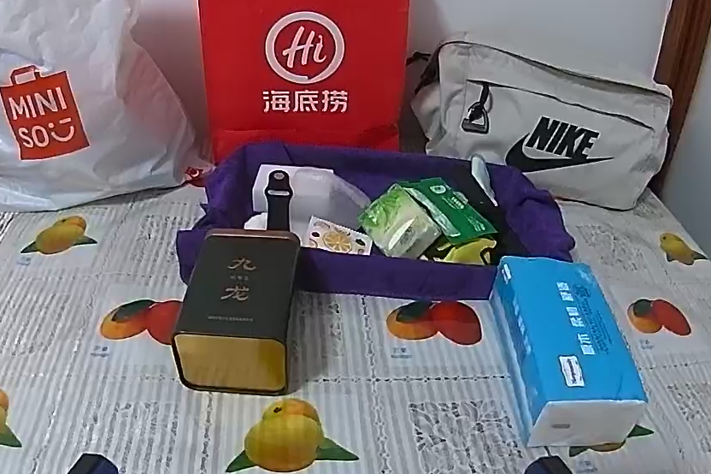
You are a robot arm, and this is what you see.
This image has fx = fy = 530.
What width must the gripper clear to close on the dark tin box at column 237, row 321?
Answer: ~8 centimeters.
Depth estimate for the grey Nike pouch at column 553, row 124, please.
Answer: ~56 centimeters.
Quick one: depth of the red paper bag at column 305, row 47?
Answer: ~52 centimeters.
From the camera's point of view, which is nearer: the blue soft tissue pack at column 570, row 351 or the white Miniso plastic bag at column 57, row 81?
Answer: The blue soft tissue pack.
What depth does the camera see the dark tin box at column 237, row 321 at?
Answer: ~35 centimeters.
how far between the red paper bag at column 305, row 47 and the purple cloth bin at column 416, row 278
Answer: ~29 centimeters.
